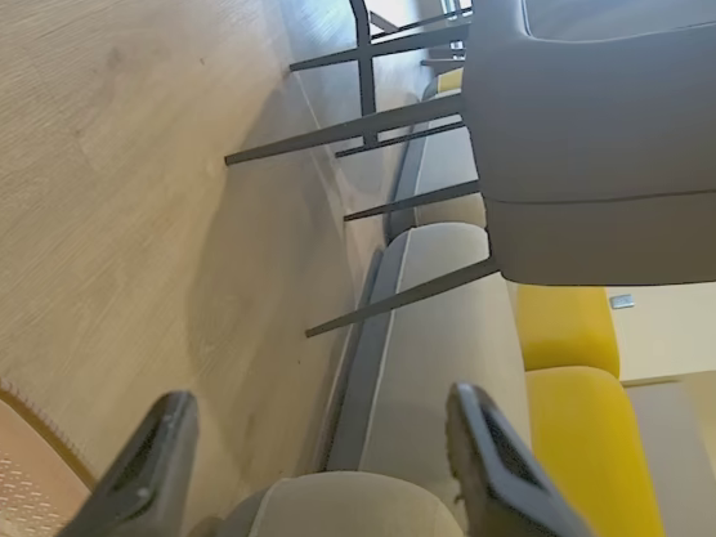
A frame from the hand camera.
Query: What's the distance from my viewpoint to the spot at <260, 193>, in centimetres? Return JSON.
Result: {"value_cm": 118.4}
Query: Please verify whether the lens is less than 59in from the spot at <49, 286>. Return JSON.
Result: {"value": true}
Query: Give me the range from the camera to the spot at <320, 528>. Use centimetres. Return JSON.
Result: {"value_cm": 68.9}
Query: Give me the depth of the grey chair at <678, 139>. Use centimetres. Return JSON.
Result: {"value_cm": 89.1}
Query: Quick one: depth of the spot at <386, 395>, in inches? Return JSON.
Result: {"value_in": 49.7}
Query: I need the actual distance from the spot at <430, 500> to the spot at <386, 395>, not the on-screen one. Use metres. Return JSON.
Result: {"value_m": 0.518}
